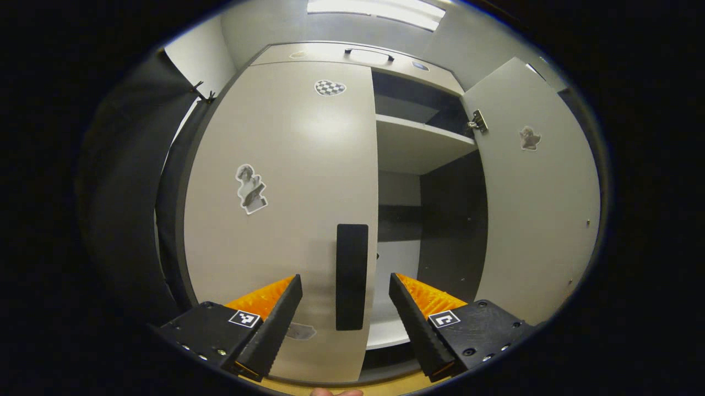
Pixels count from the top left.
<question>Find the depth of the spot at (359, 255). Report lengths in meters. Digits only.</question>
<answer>0.154</answer>
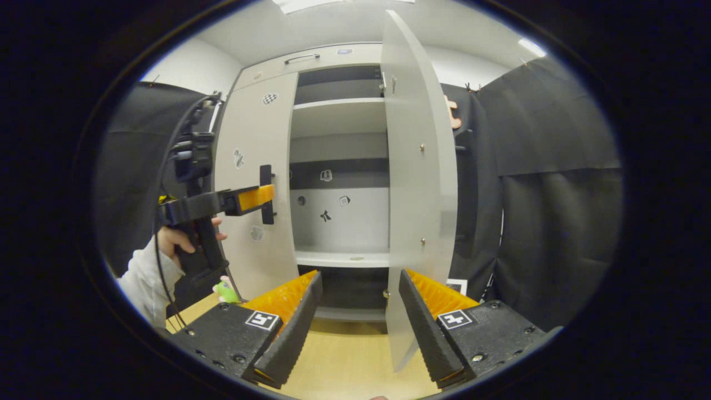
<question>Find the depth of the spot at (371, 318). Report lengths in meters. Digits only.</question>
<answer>0.461</answer>
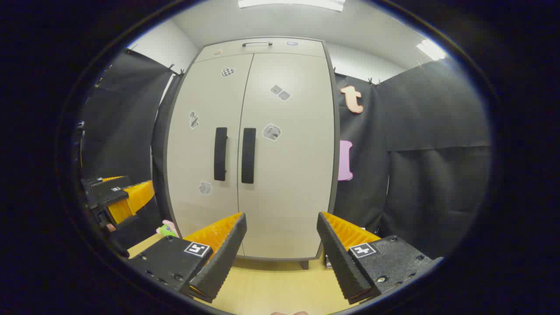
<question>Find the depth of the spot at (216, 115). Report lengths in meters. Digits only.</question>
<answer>0.351</answer>
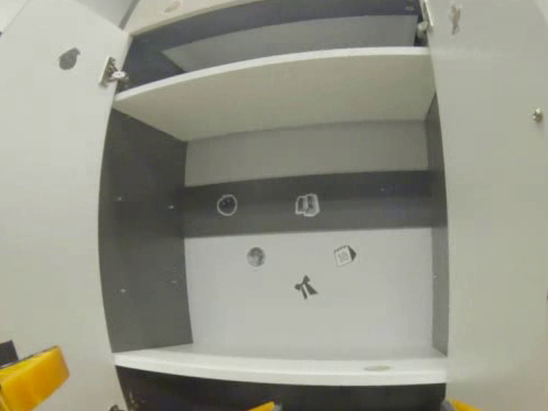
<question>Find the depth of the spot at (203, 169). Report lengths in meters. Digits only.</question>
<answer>0.754</answer>
